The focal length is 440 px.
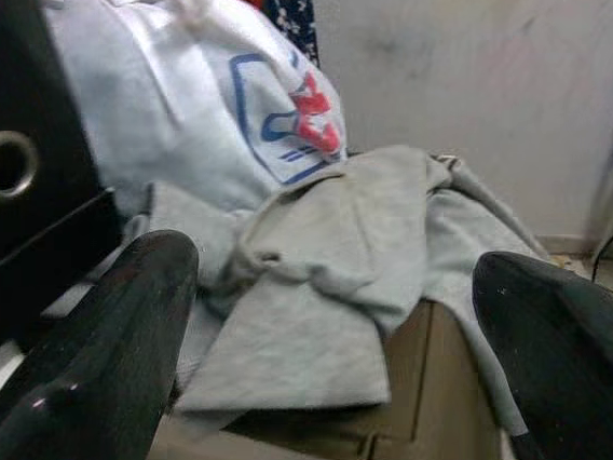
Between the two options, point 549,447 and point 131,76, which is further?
point 131,76

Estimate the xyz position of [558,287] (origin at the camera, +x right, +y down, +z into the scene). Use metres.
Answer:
(0.043, 0.010, 0.074)

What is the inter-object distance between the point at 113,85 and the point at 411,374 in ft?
0.761

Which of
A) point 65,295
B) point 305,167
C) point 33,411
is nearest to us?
point 33,411

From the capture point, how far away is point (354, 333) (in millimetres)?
192

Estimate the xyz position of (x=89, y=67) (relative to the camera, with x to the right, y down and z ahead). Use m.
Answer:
(-0.130, -0.097, 0.263)

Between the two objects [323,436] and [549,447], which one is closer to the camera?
[549,447]

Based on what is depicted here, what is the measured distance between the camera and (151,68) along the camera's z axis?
0.895 ft

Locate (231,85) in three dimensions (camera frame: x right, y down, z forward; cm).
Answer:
(-5.1, -9.8, 29.9)

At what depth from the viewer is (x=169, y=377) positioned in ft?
0.279

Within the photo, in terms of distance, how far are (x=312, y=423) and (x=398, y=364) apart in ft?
0.179

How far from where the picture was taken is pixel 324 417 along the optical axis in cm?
18.9

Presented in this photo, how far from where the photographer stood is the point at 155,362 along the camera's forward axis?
0.076m

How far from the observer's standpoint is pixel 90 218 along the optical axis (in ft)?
0.713

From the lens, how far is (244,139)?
0.315m

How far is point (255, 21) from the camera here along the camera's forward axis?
0.309m

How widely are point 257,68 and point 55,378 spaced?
284 mm

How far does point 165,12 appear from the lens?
294 millimetres

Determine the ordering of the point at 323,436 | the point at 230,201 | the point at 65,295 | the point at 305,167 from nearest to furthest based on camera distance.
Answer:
the point at 323,436 → the point at 65,295 → the point at 230,201 → the point at 305,167

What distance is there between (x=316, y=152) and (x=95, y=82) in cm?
15.9

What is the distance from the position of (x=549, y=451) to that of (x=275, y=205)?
201mm

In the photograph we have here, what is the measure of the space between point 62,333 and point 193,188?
21.1 centimetres

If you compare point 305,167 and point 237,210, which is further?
point 305,167
